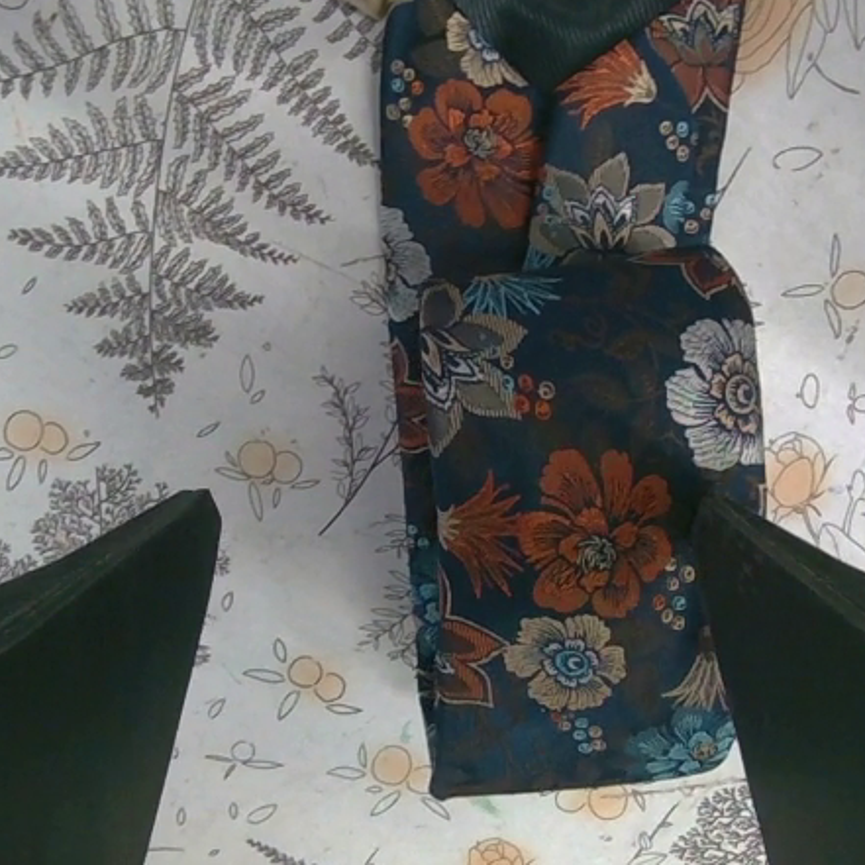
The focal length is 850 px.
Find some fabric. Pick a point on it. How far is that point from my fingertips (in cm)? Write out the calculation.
Where the fingertips would meet: at (458, 510), depth ≈ 14.9 cm
Fabric: at (573, 330), depth ≈ 14.2 cm
Ahead = object depth − fingertip depth = 14.2 − 14.9 = -0.7 cm
Right of the fingertips ≈ 1.9 cm
Down from the fingertips ≈ -3.1 cm
Distance = √(ahead² + right² + down²) = √((-0.7)² + 1.9² + (-3.1)²) = 3.7 cm
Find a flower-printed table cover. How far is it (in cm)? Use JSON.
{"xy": [12, 297], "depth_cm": 20.4}
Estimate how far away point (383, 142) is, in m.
0.186
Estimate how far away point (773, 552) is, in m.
0.113
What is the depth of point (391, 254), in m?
0.193
